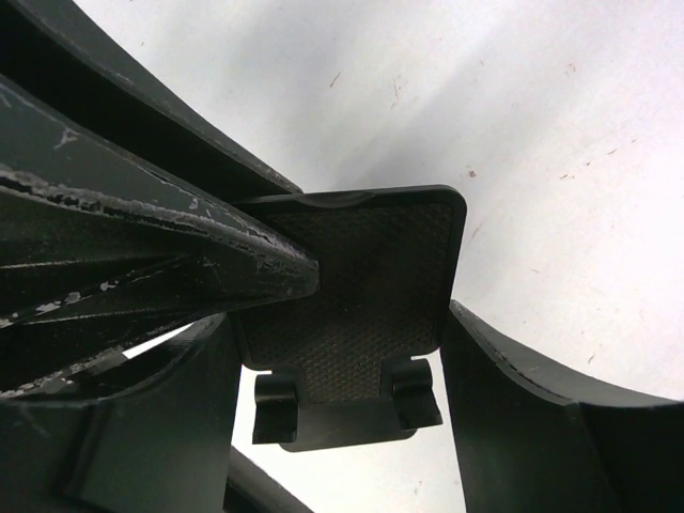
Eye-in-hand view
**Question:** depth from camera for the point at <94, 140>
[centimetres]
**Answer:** 7.2 cm.

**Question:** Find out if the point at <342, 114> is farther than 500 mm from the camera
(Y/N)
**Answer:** N.

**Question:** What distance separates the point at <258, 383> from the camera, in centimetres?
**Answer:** 15.4 cm.

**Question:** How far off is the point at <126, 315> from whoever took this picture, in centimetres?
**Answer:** 9.9 cm.

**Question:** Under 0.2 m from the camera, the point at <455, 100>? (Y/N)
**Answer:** N.

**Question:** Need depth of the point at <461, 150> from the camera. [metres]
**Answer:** 0.265 m.

